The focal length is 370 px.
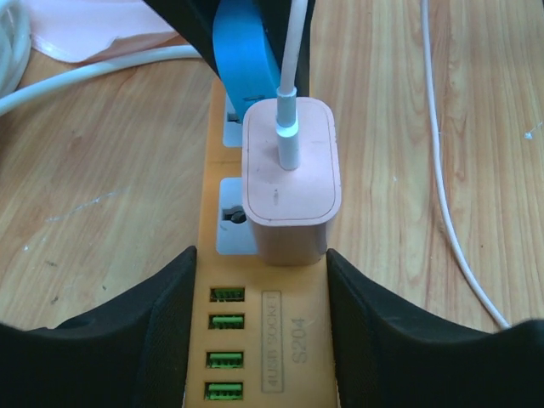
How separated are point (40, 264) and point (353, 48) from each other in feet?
0.697

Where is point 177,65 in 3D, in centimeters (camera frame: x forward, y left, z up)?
(23.0, 6.0, 8.7)

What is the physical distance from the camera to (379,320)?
75mm

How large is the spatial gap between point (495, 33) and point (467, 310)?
17.8 centimetres

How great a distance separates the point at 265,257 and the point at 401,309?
51 millimetres

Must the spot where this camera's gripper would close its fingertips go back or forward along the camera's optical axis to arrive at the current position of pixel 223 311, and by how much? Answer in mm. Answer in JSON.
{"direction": "back", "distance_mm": 23}

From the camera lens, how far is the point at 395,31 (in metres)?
0.234

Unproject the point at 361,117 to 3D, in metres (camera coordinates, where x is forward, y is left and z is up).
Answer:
(0.203, -0.049, 0.047)

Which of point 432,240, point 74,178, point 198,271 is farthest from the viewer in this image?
point 74,178

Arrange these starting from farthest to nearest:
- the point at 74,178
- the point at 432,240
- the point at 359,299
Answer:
the point at 74,178 → the point at 432,240 → the point at 359,299

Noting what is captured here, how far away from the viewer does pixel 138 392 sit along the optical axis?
2.64 inches

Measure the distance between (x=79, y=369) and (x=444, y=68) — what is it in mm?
234

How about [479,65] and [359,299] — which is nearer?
[359,299]

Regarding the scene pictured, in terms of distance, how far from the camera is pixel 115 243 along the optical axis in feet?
0.574

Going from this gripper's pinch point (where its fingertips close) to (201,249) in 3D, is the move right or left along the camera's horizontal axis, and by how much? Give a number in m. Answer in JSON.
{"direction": "left", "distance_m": 0.023}

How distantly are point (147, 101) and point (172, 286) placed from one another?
0.151m

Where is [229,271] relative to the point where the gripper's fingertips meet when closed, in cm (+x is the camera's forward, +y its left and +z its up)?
(-1.7, 1.3, -0.4)

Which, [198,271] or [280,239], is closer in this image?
[280,239]

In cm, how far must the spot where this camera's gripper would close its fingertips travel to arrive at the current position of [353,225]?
4.9

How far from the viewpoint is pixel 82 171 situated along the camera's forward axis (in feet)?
0.642

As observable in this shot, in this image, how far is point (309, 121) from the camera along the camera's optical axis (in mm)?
108

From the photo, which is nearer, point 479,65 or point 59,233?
point 59,233

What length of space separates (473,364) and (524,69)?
0.765 ft

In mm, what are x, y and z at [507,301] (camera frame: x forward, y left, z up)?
(154, -99, -41)

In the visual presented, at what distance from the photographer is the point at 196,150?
19.8 cm

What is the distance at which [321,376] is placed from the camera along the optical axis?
4.54 inches

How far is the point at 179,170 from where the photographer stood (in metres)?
0.193
